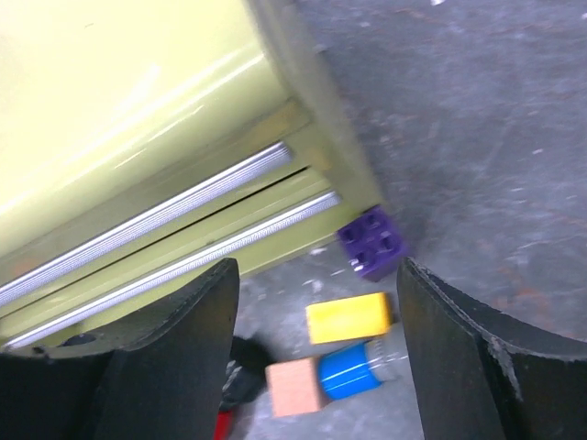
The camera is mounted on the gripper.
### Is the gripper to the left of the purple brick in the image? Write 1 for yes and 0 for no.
1

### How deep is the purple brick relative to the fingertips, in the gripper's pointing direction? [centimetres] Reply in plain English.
The fingertips would draw level with the purple brick after a forward move of 5.3 centimeters.

